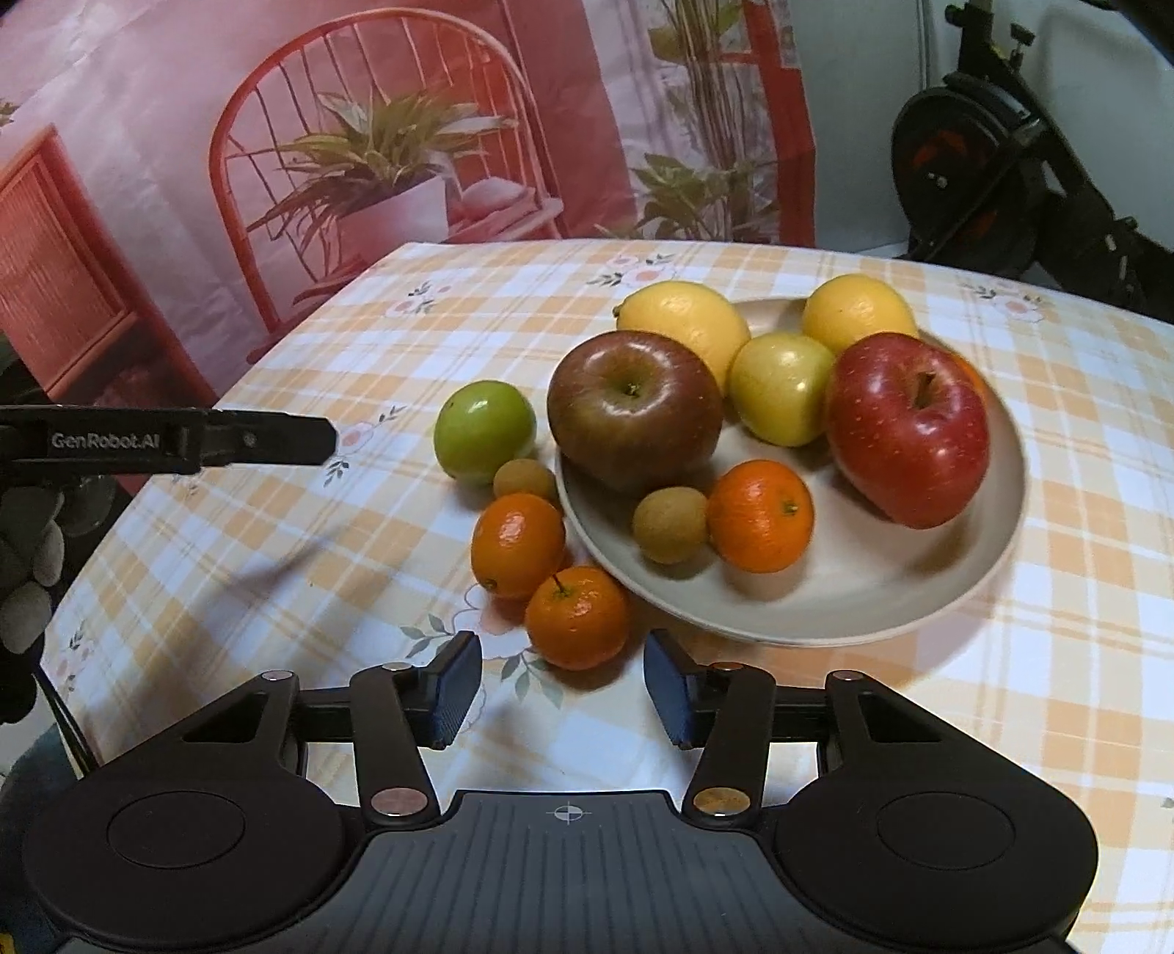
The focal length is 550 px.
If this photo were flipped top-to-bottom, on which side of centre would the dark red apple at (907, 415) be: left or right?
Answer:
Right
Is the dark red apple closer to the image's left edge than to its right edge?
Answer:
No
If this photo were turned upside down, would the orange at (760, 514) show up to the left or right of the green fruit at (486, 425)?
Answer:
Left
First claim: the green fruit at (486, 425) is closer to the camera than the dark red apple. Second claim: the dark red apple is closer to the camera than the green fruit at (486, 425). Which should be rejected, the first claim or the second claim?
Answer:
The first claim
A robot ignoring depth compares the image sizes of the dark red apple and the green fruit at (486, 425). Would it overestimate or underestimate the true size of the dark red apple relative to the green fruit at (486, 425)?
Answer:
Overestimate
